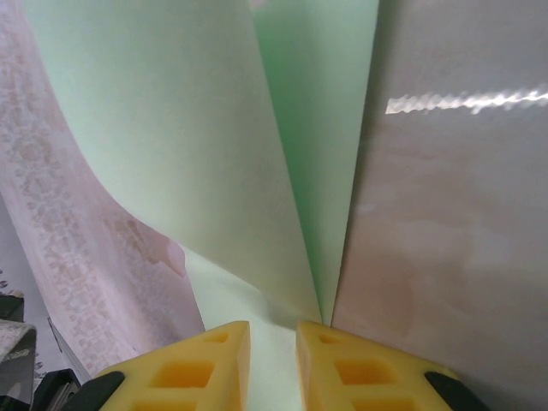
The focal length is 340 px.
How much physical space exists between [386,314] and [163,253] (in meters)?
0.100

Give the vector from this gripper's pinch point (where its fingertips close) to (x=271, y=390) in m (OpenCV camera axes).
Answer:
(-0.001, 0.025, 0.019)

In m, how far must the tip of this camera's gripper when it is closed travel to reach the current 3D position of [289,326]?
0.004

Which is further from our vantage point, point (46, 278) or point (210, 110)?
point (46, 278)

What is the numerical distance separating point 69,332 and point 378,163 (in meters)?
0.514

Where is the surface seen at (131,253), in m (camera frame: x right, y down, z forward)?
(-0.073, 0.023, 0.171)

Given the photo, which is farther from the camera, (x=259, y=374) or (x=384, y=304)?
(x=259, y=374)

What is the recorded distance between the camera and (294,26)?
0.212 feet

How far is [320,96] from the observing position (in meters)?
0.066

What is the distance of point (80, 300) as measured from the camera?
1.018 ft

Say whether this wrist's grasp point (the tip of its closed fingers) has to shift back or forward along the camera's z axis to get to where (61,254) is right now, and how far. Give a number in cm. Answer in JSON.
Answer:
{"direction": "forward", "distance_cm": 21.5}

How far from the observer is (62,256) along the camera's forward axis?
1.000 ft

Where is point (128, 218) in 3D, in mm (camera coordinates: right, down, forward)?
(-68, 5, 157)

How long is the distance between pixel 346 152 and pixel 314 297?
3.8 centimetres

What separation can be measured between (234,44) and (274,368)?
9.3 centimetres

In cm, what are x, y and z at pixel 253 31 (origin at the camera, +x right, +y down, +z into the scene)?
(-0.4, -3.7, 7.0)

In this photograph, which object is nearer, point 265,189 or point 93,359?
point 265,189

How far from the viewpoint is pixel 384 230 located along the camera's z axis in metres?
0.065

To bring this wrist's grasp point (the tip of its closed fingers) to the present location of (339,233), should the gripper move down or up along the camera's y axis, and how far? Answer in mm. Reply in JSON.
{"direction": "up", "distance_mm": 30}

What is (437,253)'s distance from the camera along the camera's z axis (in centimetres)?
5.9

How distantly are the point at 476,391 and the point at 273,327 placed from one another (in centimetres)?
5.3

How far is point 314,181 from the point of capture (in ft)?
0.239

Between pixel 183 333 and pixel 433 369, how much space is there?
0.395 feet

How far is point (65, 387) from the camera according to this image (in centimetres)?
14.5

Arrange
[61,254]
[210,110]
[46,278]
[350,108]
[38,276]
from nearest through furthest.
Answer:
[350,108]
[210,110]
[61,254]
[46,278]
[38,276]

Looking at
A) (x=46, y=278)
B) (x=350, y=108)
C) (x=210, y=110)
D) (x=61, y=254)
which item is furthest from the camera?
(x=46, y=278)

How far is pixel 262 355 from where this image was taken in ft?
0.356
